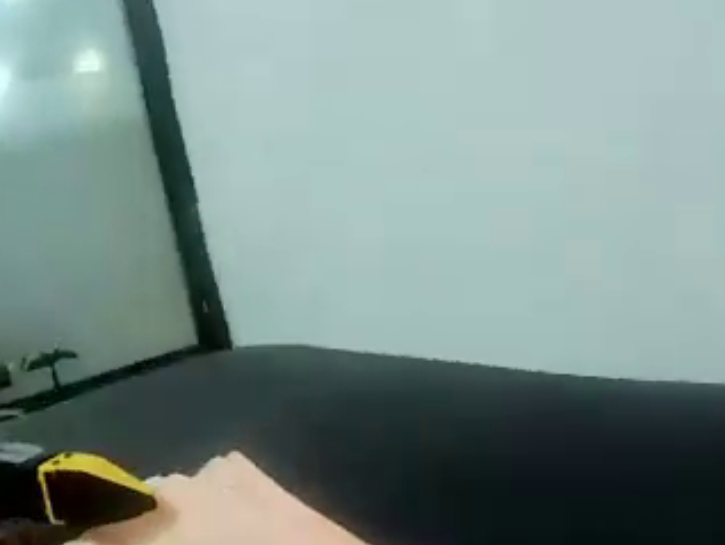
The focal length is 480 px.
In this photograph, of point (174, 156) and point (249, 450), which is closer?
point (249, 450)

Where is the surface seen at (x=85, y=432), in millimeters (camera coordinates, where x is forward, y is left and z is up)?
(432, 293, -169)

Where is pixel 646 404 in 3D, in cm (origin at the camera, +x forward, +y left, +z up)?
(29.5, -21.1, -8.1)

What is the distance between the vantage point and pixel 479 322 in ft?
1.548

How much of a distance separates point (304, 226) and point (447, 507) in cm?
47.4

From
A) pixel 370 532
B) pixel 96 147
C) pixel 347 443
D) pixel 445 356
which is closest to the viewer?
pixel 370 532

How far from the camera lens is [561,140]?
370mm

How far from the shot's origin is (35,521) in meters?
0.143

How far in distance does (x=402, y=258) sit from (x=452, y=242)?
0.073 m

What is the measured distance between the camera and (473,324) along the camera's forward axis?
1.573 ft

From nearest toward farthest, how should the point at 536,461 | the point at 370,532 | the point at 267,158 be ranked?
the point at 370,532 < the point at 536,461 < the point at 267,158

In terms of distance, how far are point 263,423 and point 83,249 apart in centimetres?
56.3

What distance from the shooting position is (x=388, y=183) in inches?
20.58

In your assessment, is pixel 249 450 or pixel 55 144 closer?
pixel 249 450

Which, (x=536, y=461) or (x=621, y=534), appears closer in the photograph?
(x=621, y=534)

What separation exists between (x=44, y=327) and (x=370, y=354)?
1.844 feet

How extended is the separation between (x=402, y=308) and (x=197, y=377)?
296 mm

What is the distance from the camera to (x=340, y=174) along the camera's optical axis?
57.2 centimetres

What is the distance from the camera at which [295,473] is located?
0.290 meters

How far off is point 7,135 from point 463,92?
74.7cm

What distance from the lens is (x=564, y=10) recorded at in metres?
0.330

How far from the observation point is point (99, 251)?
2.514 ft

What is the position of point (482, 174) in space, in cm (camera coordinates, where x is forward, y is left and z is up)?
(43.6, -11.4, 9.2)
